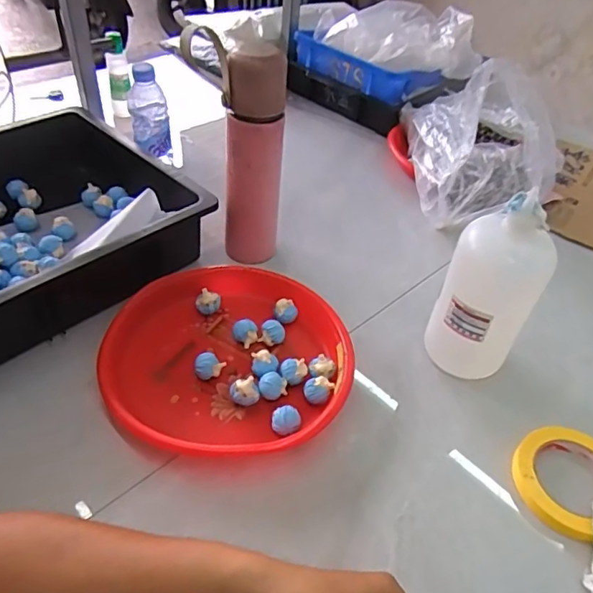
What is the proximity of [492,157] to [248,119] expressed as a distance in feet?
1.374

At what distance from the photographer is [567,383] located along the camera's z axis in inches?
23.60

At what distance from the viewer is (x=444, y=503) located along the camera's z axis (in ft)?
1.588

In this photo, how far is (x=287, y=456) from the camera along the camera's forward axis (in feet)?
1.666

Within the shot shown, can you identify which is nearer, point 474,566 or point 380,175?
point 474,566

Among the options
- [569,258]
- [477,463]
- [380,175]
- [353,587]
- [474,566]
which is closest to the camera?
[353,587]

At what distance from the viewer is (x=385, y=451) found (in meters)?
0.520

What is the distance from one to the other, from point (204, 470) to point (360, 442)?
154 mm

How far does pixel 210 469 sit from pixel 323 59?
79.9 centimetres

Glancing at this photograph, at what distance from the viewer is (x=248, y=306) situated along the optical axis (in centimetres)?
63.1

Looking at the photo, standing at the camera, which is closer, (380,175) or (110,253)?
(110,253)

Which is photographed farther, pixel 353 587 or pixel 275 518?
pixel 275 518

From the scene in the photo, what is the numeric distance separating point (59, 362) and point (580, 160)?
0.920 m

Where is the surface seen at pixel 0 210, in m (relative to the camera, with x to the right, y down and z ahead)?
(-0.377, -0.109, 0.684)

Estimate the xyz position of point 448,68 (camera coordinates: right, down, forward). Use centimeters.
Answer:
(27.4, -41.1, 97.3)

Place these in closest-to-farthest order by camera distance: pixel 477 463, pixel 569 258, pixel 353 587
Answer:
pixel 353 587, pixel 477 463, pixel 569 258

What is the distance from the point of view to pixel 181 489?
1.551ft

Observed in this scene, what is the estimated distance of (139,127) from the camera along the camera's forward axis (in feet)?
2.608

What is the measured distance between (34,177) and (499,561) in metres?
0.717

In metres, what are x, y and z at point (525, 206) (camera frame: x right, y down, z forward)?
(0.208, -0.082, 0.485)

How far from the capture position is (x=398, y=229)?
31.01 inches

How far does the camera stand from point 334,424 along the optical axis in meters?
0.530

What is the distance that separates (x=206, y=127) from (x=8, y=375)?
37.12 inches
